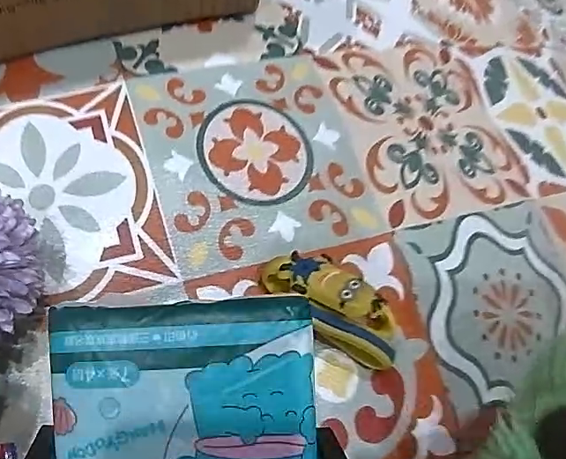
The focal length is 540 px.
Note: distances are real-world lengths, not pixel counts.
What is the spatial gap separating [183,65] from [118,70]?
0.030 m

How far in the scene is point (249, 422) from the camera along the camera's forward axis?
0.095 meters

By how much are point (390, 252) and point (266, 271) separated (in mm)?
55

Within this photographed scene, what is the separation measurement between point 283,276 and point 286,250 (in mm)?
26

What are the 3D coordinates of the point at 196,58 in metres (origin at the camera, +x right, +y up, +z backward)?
(-0.039, 0.082, -0.249)

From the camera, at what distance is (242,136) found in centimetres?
23.5

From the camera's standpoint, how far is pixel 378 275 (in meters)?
0.223

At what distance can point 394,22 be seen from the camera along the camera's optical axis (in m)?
0.293

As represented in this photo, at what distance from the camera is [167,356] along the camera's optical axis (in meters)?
0.095

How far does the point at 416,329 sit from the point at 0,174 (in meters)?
0.184

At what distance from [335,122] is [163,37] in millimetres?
92

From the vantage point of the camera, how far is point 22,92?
220 mm

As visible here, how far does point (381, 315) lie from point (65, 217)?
0.127 m

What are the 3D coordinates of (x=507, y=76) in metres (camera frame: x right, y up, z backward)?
(0.137, 0.094, -0.300)

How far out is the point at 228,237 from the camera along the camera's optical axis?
0.214m

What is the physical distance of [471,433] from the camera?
20.7cm

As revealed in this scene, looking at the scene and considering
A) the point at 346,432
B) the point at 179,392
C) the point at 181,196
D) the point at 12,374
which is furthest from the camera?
the point at 181,196

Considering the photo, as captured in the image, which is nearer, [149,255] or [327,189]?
[149,255]

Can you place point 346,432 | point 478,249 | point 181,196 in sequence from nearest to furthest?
point 346,432 < point 181,196 < point 478,249

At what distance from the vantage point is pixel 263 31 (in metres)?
0.265

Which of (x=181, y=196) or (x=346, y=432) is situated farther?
(x=181, y=196)

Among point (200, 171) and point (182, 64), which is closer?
point (200, 171)

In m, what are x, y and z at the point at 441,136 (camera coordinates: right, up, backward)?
(0.081, 0.048, -0.264)
